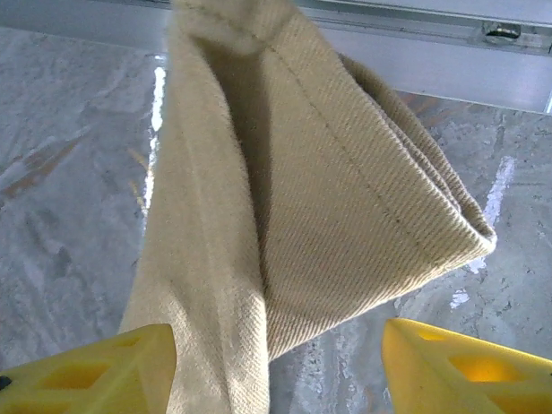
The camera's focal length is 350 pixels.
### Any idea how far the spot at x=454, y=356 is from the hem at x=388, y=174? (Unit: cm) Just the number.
4.4

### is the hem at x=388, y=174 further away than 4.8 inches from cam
no

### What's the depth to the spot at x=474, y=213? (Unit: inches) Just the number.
3.8

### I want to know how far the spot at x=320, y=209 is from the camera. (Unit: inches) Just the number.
4.0

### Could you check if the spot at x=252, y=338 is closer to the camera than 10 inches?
yes

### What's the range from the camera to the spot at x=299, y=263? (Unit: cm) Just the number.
10.7

